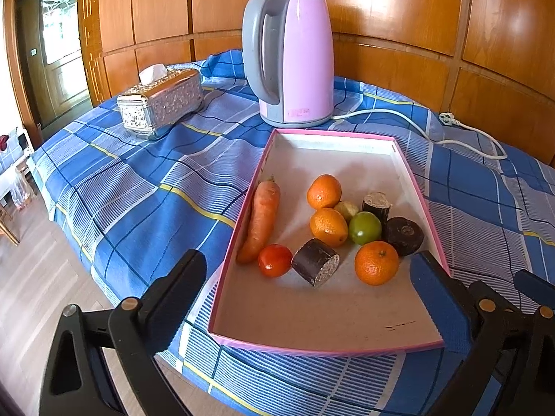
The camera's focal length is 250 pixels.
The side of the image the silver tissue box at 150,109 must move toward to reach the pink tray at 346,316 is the right.
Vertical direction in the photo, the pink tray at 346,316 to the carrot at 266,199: up.
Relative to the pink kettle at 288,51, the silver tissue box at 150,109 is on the left in the image.
